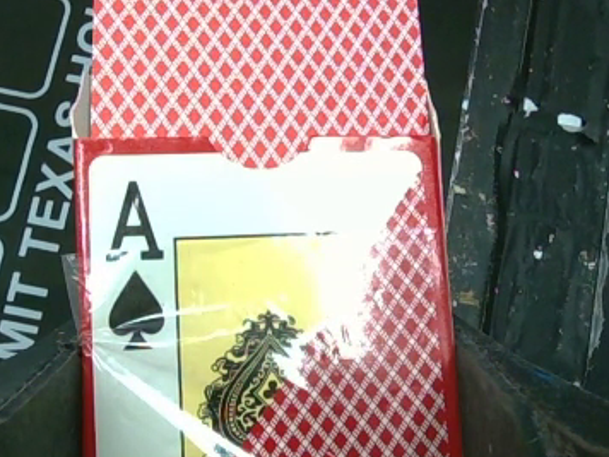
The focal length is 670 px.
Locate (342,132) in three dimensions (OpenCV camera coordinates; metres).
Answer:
(0.007, -0.018, 0.124)

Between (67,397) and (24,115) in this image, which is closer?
(67,397)

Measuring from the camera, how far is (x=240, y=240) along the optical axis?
0.115 metres

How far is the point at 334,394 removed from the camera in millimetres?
113

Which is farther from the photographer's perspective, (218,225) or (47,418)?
(218,225)

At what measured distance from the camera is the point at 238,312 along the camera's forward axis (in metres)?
0.113

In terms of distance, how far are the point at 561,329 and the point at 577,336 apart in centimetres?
1.0

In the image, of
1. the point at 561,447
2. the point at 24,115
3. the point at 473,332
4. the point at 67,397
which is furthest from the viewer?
the point at 24,115

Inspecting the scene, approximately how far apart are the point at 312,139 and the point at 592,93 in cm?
38.3

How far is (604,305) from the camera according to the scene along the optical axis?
419 millimetres

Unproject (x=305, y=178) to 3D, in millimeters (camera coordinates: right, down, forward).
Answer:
(0, -9, 120)

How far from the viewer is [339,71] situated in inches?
5.03

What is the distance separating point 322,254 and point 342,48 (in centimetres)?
4.1

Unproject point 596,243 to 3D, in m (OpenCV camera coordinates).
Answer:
(0.184, 0.010, 0.427)

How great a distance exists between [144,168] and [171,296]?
0.023 m

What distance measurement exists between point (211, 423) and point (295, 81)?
6.3cm

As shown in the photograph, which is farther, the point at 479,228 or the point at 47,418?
the point at 479,228

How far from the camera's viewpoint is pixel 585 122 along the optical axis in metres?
0.443

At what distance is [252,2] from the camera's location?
129 mm

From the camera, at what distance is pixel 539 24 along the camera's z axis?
0.454 metres

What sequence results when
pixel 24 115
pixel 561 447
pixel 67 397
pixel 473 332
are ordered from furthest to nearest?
pixel 24 115, pixel 473 332, pixel 67 397, pixel 561 447

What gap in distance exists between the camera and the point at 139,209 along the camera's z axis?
4.48 inches

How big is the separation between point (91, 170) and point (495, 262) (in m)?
0.347
